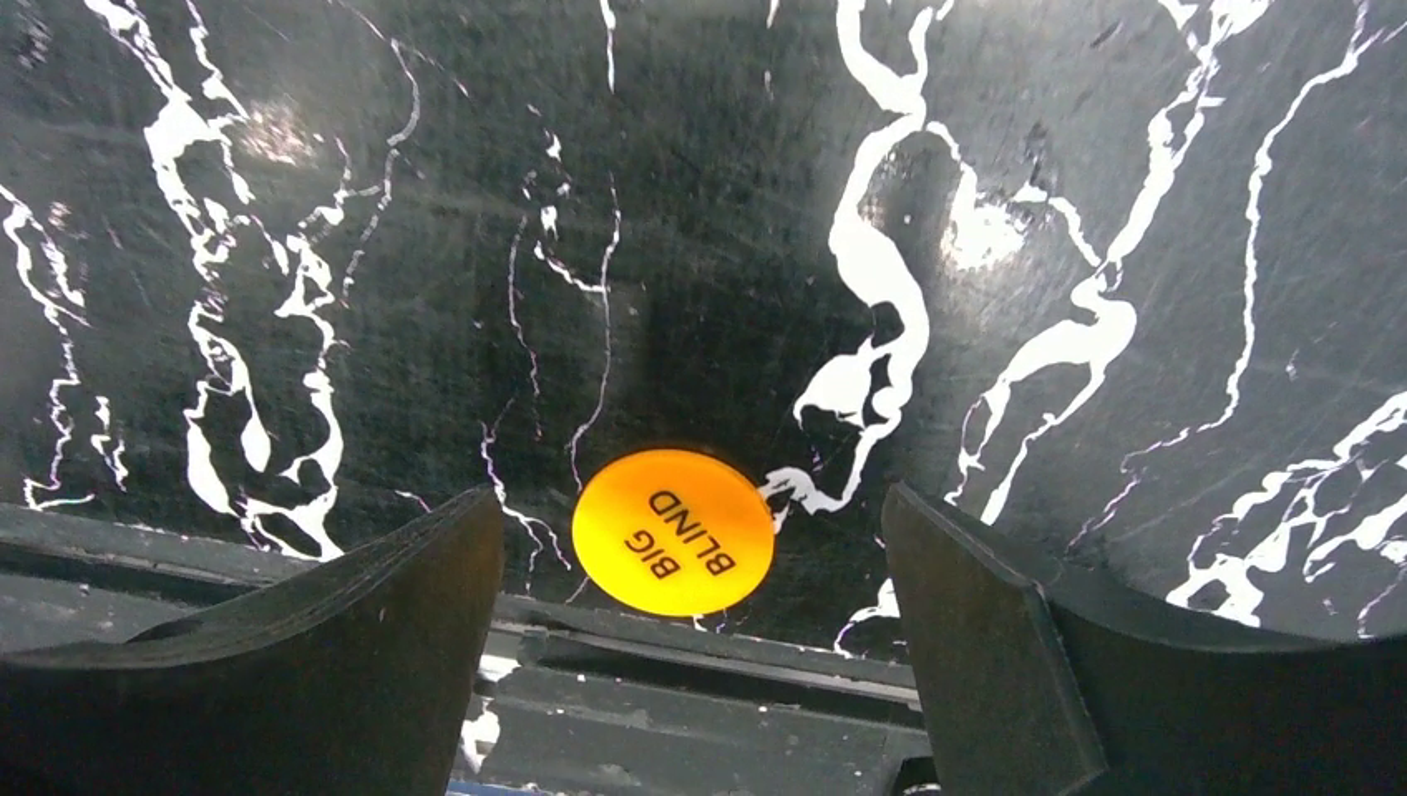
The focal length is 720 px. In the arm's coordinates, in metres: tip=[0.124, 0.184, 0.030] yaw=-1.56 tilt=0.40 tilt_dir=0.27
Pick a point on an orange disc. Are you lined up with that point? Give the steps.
Orange disc: at (671, 521)
Going straight down, the gripper lands at: (703, 456)
Error right in the image ≈ -0.007 m
Error up in the image ≈ -0.018 m
Image right, in the arm's axes = (cos(yaw), sin(yaw)) = (cos(-1.56), sin(-1.56)) = (0.011, -1.000)
Image up, in the arm's axes = (-sin(yaw), cos(yaw)) = (1.000, 0.011)
Move = error right × image right + error up × image up = -0.007 × (0.011, -1.000) + (-0.018) × (1.000, 0.011) = (-0.018, 0.007) m
Goal = tip + move = (0.124, 0.184) + (-0.018, 0.007) = (0.106, 0.191) m
Length of the move = √((-0.018)² + 0.007²) = 0.019 m
Lined up (within 0.02 m)? 0.019 < 0.02, so yes
